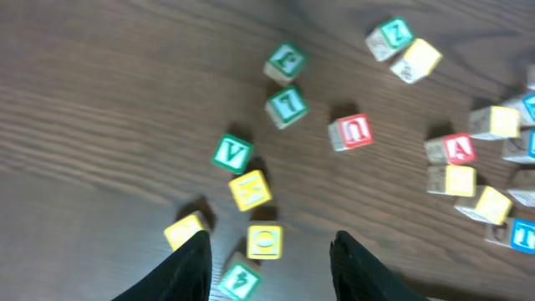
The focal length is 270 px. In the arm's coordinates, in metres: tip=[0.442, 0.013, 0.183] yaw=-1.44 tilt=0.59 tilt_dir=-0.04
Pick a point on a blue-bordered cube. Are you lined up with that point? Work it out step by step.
Blue-bordered cube: pixel (287, 61)
Spot straight below the gripper: (248, 208)
Error right in the image ≈ 0.035 m
Error up in the image ≈ 0.143 m
Image right, in the arm's axes = (cos(yaw), sin(yaw)) = (cos(-1.44), sin(-1.44)) = (0.130, -0.991)
Image up, in the arm's axes = (-sin(yaw), cos(yaw)) = (0.991, 0.130)
Move = error right * image right + error up * image up = 0.035 * (0.130, -0.991) + 0.143 * (0.991, 0.130) = (0.146, -0.016) m
New position = tip + move = (0.442, 0.013) + (0.146, -0.016) = (0.588, -0.003) m
Length of the move = sqrt(0.146^2 + (-0.016)^2) = 0.147 m
Lined up (within 0.02 m)? 0.147 >= 0.02, so no
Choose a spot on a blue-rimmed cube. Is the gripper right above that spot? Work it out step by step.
Blue-rimmed cube: pixel (287, 108)
Spot straight below the gripper: (248, 208)
Error right in the image ≈ 0.035 m
Error up in the image ≈ 0.095 m
Image right, in the arm's axes = (cos(yaw), sin(yaw)) = (cos(-1.44), sin(-1.44)) = (0.130, -0.991)
Image up, in the arm's axes = (-sin(yaw), cos(yaw)) = (0.991, 0.130)
Move = error right * image right + error up * image up = 0.035 * (0.130, -0.991) + 0.095 * (0.991, 0.130) = (0.099, -0.022) m
New position = tip + move = (0.442, 0.013) + (0.099, -0.022) = (0.541, -0.009) m
Length of the move = sqrt(0.099^2 + (-0.022)^2) = 0.101 m
Lined up (within 0.02 m)? 0.101 >= 0.02, so no
